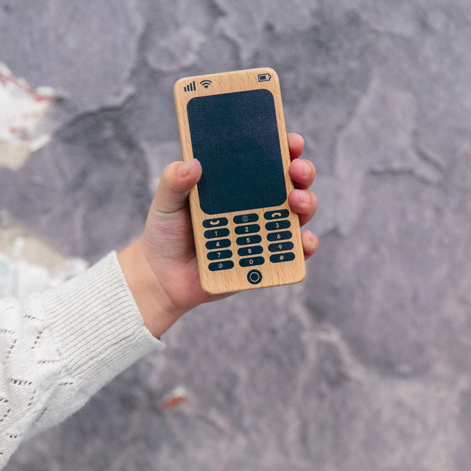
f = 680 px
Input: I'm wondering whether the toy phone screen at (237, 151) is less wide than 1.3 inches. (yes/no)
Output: no
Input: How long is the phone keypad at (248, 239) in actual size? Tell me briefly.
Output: It's about 1.9 inches long.
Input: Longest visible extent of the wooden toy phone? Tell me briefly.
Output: 4.7 inches, roughly.
